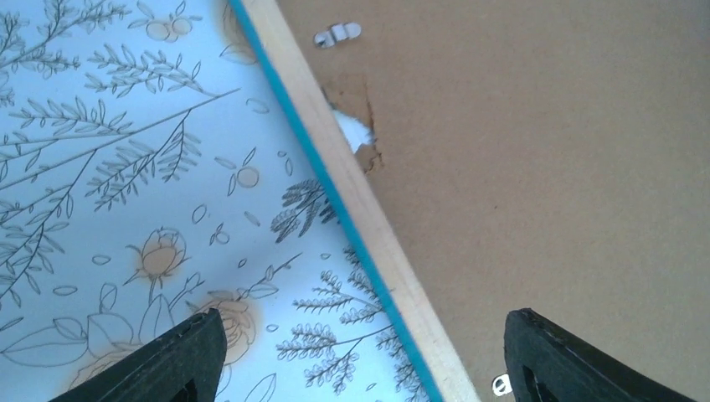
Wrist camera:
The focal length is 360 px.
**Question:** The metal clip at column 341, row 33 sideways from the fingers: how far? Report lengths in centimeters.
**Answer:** left: 1.1cm

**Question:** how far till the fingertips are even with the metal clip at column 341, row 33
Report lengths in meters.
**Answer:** 0.115m

